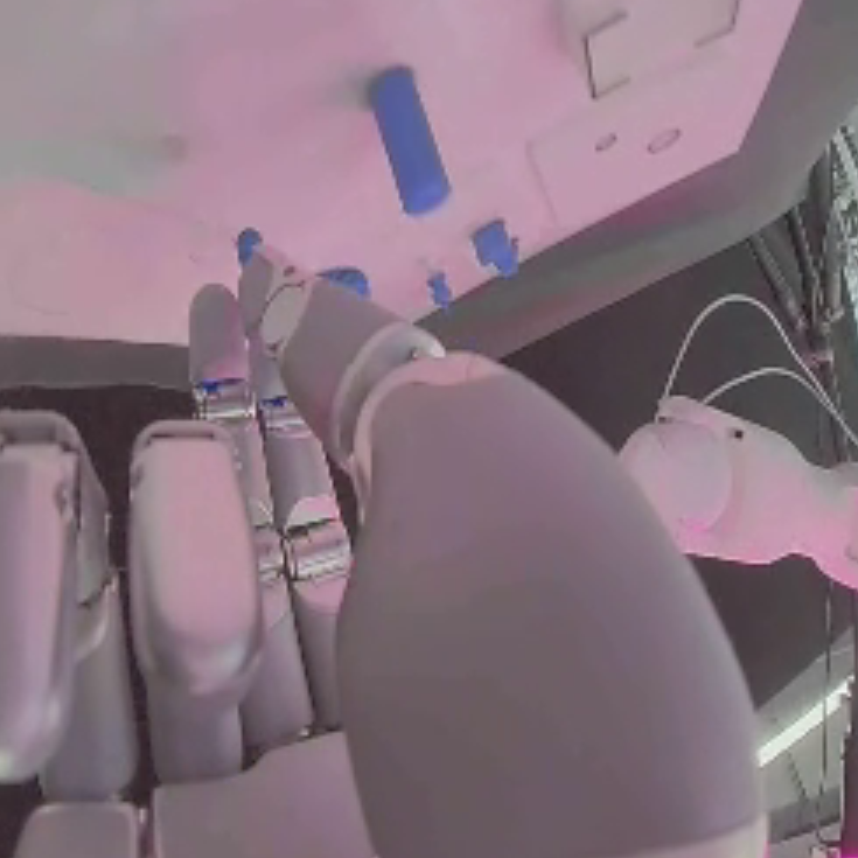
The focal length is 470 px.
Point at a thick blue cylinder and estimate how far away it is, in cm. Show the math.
Location: (421, 183)
Opposite edges: (388, 72), (430, 209)
Span in pixels = √((430 - 388)² + (209 - 72)²) = 143 px
Real span ≈ 4.5 cm
Depth = focal length × real span / span in pixels = 470 × 4.5 / 143 = 14.8 cm
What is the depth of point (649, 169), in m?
0.28
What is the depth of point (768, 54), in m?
0.18
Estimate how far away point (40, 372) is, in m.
0.25
